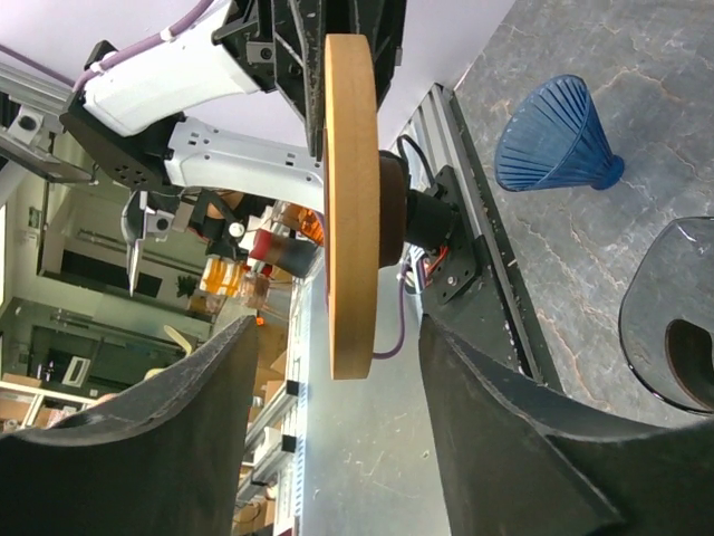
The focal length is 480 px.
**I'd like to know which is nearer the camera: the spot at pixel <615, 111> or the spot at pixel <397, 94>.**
The spot at pixel <615, 111>, I think.

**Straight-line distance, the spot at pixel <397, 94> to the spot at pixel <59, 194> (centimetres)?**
480.8 centimetres or so.

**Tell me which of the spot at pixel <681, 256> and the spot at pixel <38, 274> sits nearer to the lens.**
The spot at pixel <681, 256>.

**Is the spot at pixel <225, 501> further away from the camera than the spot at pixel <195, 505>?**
Yes.

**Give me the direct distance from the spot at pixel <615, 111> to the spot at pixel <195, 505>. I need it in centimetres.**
Roughly 45.6 centimetres in a straight line.

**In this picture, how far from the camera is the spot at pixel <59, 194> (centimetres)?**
Around 456.9 centimetres.

